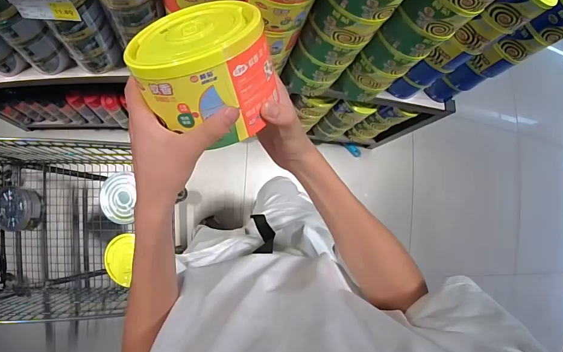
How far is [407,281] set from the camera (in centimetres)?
43.1

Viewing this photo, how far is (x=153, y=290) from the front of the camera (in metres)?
0.36

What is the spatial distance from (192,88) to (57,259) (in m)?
1.57

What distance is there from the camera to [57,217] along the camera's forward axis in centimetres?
146.8

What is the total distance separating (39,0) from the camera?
1.659 feet

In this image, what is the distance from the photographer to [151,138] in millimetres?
333

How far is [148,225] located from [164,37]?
18.6cm

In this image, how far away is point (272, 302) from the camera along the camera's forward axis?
1.303ft

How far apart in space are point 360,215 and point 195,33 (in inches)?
10.82

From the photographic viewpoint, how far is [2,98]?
3.401ft

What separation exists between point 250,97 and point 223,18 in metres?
0.09

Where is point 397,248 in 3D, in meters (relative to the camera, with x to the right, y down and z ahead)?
(0.146, 0.085, 0.437)

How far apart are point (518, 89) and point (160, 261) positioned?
9.088 feet

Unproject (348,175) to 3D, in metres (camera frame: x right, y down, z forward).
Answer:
(0.313, -0.006, 1.721)

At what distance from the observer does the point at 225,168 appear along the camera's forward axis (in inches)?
62.44

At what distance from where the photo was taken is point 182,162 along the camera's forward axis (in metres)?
0.33

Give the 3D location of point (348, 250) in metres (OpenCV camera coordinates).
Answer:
(0.088, 0.093, 0.465)
